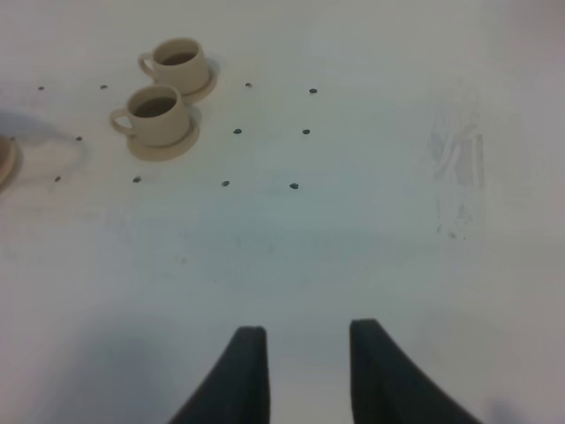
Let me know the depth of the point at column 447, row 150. 488 mm
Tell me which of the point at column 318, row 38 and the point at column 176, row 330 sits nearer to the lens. The point at column 176, row 330
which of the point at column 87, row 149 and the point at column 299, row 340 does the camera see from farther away The point at column 87, row 149
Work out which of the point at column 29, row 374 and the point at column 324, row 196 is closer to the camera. The point at column 29, row 374
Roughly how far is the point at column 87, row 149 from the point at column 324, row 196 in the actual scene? 257 mm
